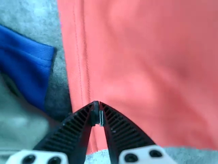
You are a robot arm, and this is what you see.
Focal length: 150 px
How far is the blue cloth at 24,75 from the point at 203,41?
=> I'd say 15.9 cm.
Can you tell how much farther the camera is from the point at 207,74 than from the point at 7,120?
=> 4.7 cm behind.
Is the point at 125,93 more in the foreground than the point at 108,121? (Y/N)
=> N
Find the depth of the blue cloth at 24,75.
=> It's roughly 13.7 cm from the lens.
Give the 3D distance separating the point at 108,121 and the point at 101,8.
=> It comes to 8.6 cm.
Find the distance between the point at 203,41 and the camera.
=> About 13.5 cm.
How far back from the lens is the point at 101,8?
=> Roughly 12.3 cm.
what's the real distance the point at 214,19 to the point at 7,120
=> Roughly 17.3 cm.
